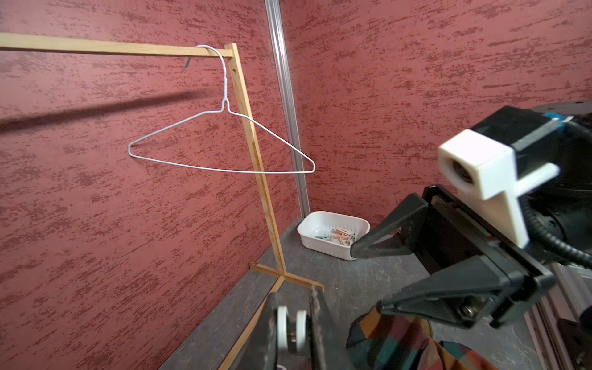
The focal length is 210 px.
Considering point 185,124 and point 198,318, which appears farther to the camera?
point 198,318

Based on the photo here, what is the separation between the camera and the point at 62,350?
1.193 feet

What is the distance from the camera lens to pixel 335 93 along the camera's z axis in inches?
28.72

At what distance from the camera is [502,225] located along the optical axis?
148 mm

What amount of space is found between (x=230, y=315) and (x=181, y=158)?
0.419 m

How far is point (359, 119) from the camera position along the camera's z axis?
72.0 cm

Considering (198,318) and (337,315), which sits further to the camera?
(198,318)

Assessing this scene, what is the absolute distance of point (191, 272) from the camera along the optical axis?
21.65 inches

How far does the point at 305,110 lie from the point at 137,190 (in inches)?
23.80

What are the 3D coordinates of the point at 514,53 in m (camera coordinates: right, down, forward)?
(0.506, -0.279, 0.474)

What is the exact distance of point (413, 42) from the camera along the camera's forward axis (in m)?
0.563

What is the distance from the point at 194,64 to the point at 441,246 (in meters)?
0.599

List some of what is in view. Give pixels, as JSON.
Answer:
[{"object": "bare wire hanger", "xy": [225, 93]}]

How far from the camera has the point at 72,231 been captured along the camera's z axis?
1.183 ft

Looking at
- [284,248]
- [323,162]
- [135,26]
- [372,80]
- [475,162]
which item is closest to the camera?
[475,162]

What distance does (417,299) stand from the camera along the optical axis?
0.151m

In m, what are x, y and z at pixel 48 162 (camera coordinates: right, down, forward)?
(-0.392, -0.032, 0.332)

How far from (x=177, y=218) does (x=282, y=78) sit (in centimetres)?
58.5
